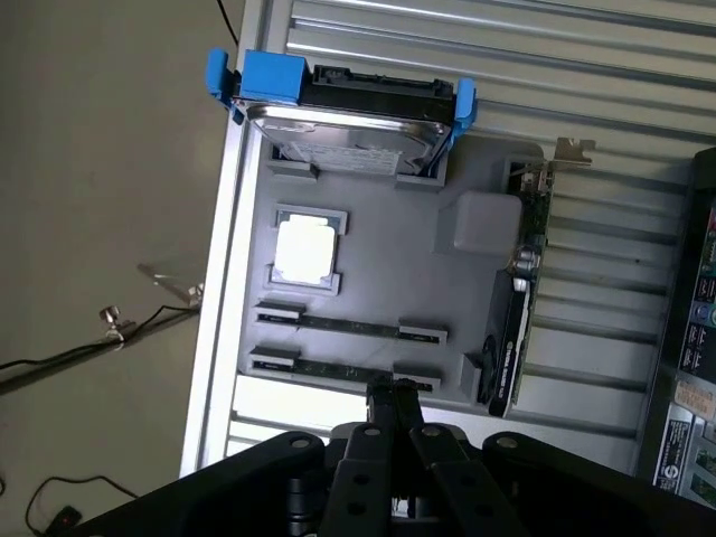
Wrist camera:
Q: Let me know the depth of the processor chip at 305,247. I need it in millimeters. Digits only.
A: 330
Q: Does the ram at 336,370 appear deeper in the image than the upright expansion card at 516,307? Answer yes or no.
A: yes
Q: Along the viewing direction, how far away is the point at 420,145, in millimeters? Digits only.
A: 213
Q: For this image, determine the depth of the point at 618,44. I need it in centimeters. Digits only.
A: 33.3
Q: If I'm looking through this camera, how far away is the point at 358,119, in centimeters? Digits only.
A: 19.4
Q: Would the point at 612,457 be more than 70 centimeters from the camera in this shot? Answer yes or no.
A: no
